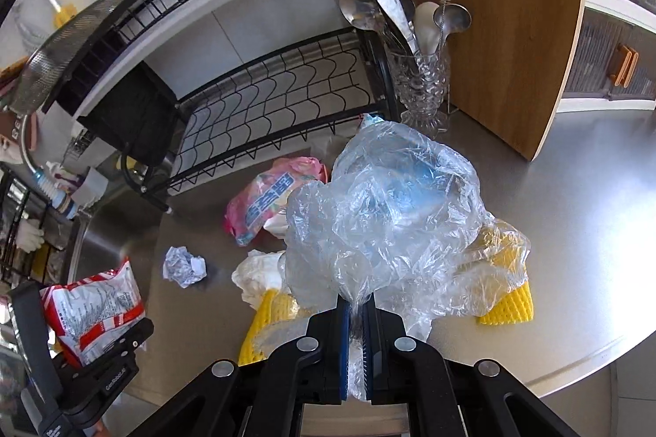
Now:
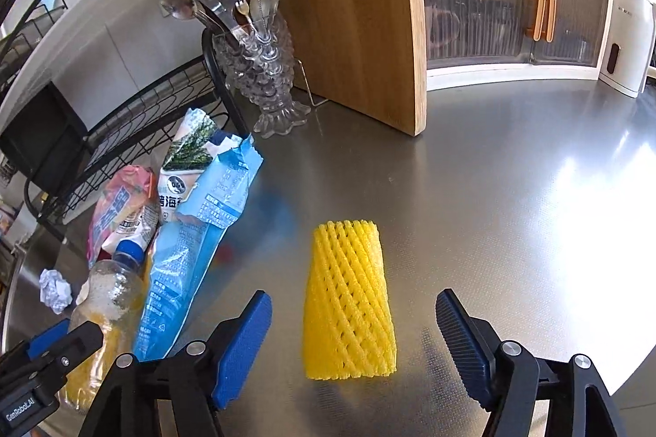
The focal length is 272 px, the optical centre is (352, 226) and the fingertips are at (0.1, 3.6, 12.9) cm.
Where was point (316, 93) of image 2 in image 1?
[451, 102]
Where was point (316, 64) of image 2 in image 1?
[455, 80]
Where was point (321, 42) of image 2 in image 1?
[466, 65]
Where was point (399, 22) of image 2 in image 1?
[552, 75]
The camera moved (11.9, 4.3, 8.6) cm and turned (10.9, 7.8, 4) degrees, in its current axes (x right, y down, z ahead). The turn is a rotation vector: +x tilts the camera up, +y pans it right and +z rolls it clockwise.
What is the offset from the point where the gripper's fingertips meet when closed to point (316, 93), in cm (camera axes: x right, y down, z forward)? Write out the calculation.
Match in image 1: (451, 102)
Lens distortion: too large to triangulate
Depth by eye ~ 29.8 cm
Right of the camera ~ -4.3 cm
Down from the camera ~ -16.0 cm
Offset = (right, down, depth) - fingertips = (-4.3, -16.0, 29.8) - (0.1, 3.6, 12.9) = (-4.4, -19.6, 16.9) cm
Between the fingers? no
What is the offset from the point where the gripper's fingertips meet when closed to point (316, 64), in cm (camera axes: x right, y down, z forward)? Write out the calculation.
Match in image 1: (455, 80)
Lens distortion: too large to triangulate
Depth by eye ~ 25.6 cm
Right of the camera ~ -3.9 cm
Down from the camera ~ -17.6 cm
Offset = (right, down, depth) - fingertips = (-3.9, -17.6, 25.6) - (0.1, 3.6, 12.9) = (-4.0, -21.2, 12.7) cm
Between the fingers? no
